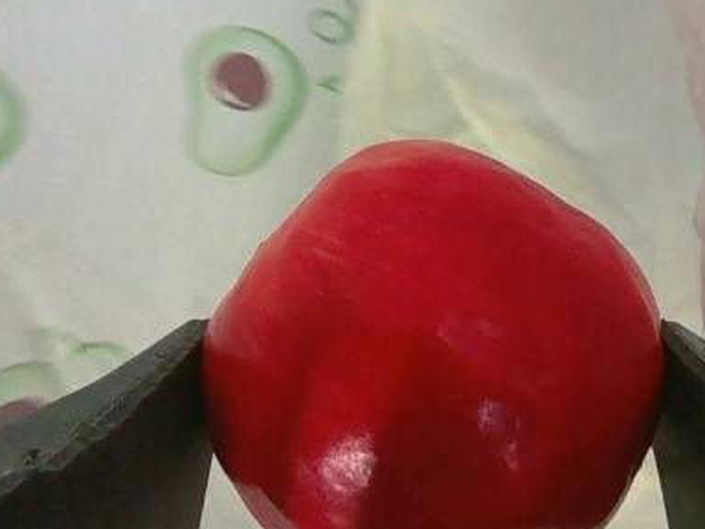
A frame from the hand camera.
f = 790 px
The Euclidean distance from the red fruit at (434, 423) to point (645, 186) measures 25.5 cm.
The estimated distance from point (65, 41) to point (533, 414) is 34.1 cm.
The depth of the red fruit at (434, 423) is 10.2 cm.
The distance between the camera and point (645, 186) comes out to 32.3 cm.
Between point (309, 403) and point (123, 344), the one closer to the camera is point (309, 403).
